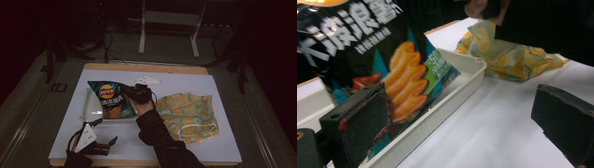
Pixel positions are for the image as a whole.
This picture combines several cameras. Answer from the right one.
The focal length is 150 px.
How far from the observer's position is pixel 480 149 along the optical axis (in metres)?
0.18

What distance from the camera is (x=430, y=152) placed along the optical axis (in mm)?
186

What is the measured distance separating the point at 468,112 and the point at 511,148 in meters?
0.08

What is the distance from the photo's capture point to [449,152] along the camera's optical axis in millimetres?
183

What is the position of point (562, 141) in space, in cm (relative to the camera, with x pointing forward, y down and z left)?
(7.6, 2.9, -5.9)

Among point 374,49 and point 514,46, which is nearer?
point 374,49

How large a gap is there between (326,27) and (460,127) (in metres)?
0.20

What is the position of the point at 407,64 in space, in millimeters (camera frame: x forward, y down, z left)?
(205, -26, 51)

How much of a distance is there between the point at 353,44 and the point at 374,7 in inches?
2.16

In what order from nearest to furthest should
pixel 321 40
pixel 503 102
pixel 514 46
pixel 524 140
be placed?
1. pixel 321 40
2. pixel 524 140
3. pixel 503 102
4. pixel 514 46

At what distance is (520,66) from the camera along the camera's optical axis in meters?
0.27

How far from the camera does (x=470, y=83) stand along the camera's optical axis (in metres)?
0.24

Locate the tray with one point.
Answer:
[462, 82]

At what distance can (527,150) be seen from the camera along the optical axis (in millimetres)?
173

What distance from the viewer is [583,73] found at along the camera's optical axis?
10.81 inches

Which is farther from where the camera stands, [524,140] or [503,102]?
[503,102]

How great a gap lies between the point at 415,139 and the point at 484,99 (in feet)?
0.42

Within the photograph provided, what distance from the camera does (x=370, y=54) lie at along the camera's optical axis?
0.18 metres

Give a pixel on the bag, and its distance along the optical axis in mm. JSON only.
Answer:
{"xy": [367, 53], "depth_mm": 178}
